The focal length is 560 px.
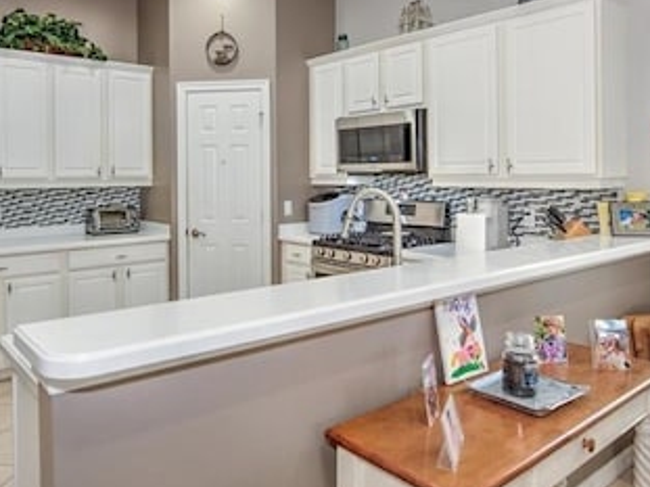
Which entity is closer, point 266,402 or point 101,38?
point 266,402

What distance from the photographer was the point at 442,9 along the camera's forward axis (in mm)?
3799

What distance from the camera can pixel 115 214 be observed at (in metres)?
4.38

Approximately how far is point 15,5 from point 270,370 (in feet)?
13.6

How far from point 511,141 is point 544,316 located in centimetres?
134

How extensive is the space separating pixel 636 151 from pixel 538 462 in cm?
219

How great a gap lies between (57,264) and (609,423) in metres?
3.50

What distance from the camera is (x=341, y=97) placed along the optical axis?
4150 millimetres

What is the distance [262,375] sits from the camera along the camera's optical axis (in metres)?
1.39

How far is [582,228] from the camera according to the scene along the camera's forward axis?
301cm

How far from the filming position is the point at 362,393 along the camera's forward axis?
5.26 ft

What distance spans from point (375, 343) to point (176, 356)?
639mm

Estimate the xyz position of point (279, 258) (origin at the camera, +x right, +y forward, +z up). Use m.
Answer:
(-0.37, 4.36, -0.09)

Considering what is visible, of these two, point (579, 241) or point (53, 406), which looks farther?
point (579, 241)

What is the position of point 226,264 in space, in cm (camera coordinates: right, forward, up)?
(-79, 441, -14)

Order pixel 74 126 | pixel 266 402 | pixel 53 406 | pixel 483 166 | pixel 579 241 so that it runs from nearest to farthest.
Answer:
pixel 53 406
pixel 266 402
pixel 579 241
pixel 483 166
pixel 74 126

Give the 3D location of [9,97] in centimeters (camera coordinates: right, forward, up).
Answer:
(-227, 377, 106)

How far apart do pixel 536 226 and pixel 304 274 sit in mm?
1630

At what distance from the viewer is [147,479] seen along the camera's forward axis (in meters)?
1.23

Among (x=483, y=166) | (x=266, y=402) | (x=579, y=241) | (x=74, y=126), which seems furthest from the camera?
(x=74, y=126)

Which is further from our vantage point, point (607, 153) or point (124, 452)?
point (607, 153)

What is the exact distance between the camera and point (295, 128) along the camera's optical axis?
4.43 metres

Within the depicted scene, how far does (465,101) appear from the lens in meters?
3.34
